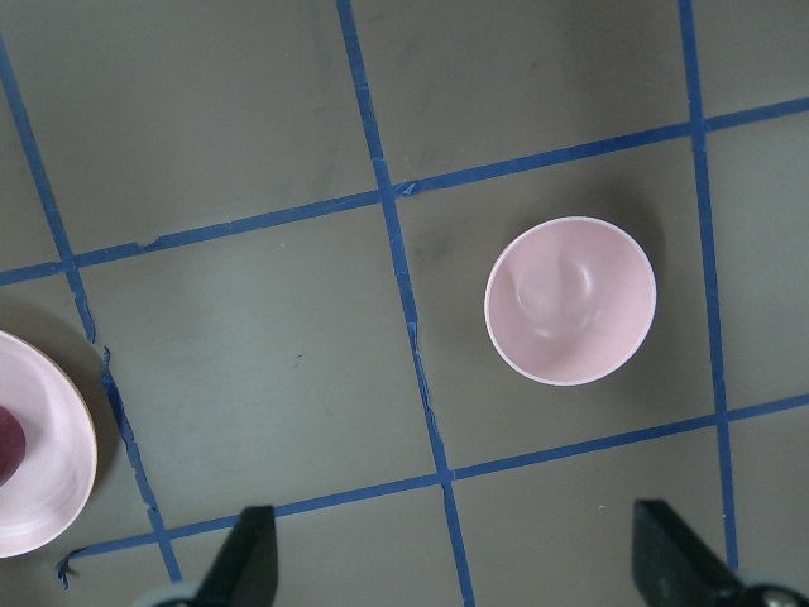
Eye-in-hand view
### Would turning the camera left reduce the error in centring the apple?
Yes.

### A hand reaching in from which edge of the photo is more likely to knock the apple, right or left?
Left.

